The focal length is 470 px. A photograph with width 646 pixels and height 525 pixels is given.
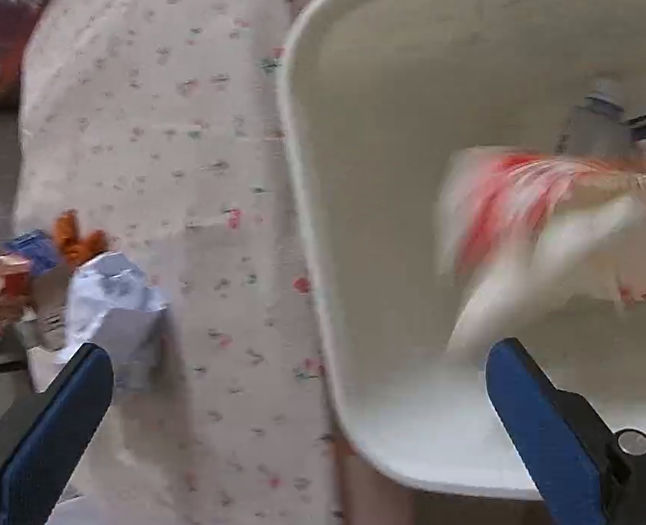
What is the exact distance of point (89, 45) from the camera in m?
0.345

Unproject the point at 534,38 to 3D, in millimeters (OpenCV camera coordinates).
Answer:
(126, -127, 229)

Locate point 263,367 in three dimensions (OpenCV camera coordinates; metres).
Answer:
(-0.031, 0.056, 0.241)

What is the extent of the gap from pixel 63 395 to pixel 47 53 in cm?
52.0

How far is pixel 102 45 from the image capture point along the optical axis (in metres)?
0.330

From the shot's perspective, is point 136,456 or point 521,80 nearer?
point 521,80

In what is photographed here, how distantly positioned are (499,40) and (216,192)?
182 mm

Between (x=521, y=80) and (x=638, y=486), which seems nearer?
(x=638, y=486)

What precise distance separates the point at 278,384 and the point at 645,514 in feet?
0.647

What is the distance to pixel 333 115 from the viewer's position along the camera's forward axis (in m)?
0.223

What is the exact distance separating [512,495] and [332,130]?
7.22 inches

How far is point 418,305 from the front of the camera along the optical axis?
25.5 cm

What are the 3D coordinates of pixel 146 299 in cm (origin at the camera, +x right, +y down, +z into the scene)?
(-11.8, 2.7, 29.7)

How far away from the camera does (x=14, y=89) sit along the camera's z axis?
106.6 cm

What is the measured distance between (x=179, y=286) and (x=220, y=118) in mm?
111

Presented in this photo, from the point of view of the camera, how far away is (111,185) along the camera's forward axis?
34.2 centimetres

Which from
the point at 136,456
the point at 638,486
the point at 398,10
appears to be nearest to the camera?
the point at 638,486

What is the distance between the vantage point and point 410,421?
214 millimetres

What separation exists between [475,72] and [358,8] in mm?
121

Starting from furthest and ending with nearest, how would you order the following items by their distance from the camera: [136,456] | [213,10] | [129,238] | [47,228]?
[47,228]
[136,456]
[129,238]
[213,10]

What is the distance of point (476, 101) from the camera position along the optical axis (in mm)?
316

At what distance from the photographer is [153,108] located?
0.288 m

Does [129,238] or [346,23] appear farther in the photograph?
[129,238]
